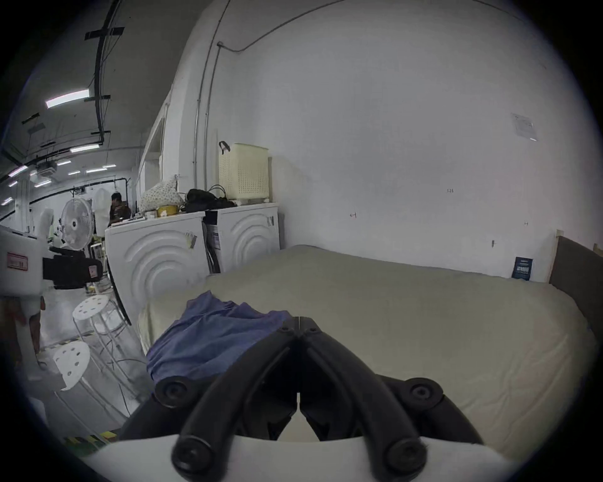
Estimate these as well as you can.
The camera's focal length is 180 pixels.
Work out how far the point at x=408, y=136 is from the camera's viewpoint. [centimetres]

Roughly 85.9cm.

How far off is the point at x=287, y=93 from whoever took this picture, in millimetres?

Roughly 1272mm.

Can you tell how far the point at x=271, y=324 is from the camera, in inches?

Roughly 19.5in.

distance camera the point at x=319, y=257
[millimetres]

Roughly 1114mm.

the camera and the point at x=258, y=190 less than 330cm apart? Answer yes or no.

Yes.

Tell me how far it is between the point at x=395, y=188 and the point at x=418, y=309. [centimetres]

Roughly 76.6cm.

